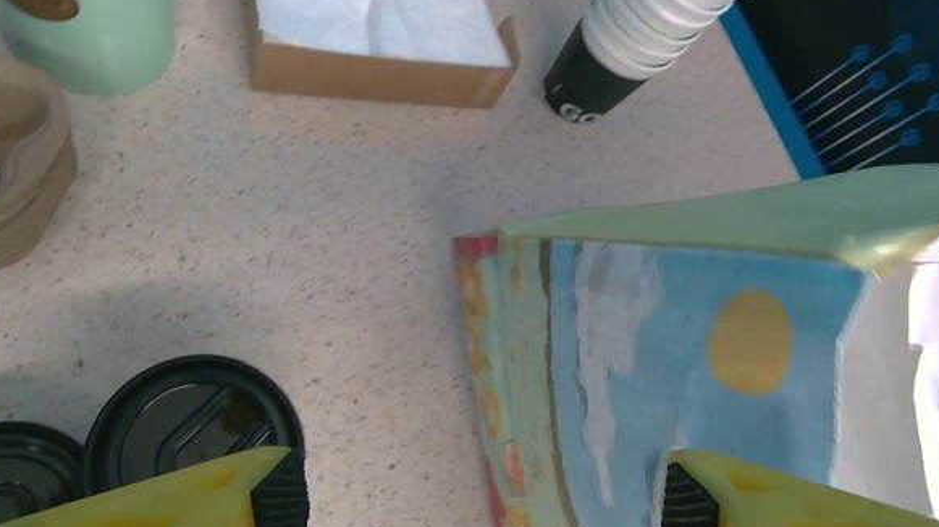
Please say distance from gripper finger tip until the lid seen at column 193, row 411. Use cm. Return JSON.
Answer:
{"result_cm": 21.6}
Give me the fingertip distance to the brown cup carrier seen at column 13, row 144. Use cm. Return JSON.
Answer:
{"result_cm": 36.6}
